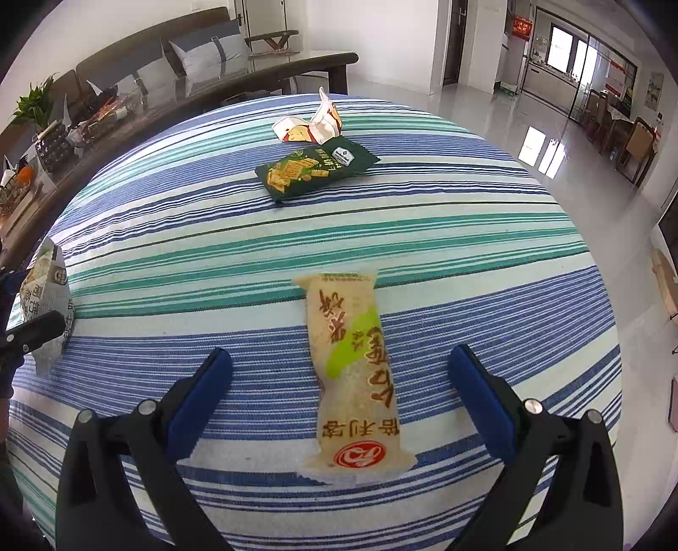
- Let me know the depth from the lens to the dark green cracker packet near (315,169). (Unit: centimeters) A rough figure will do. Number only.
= 17
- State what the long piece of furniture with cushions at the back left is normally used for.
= It is used for sitting on and relaxing.
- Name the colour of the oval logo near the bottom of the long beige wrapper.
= Red
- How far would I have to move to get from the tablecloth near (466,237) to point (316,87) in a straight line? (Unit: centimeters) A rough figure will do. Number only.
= 98
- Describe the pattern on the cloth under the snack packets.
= Horizontal stripes
